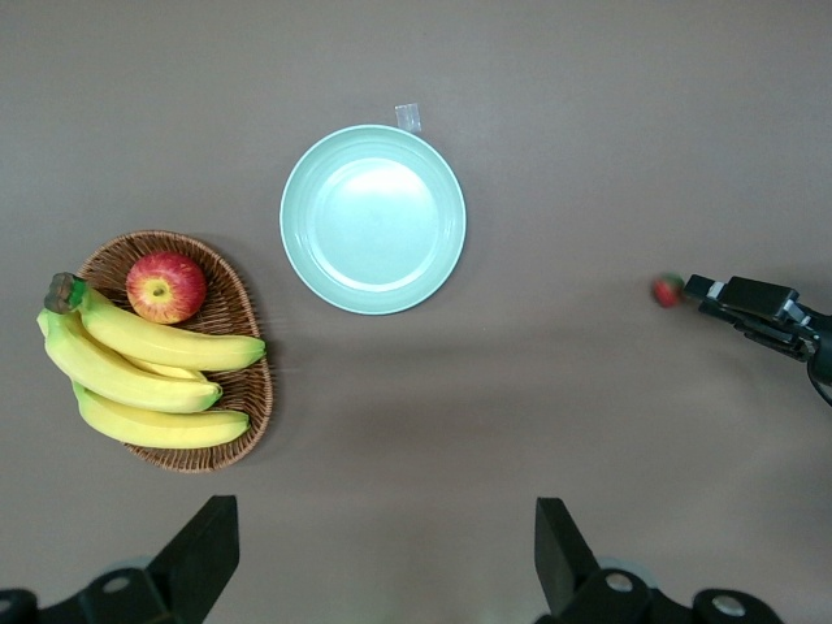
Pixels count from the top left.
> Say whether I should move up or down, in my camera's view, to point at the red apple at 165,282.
up
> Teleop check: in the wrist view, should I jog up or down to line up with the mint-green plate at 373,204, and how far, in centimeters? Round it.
15 centimeters up
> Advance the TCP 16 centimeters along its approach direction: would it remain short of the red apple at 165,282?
yes
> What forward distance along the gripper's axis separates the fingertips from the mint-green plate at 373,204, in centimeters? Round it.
about 40 centimeters
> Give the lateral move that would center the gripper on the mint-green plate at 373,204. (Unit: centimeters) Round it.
4 centimeters to the left
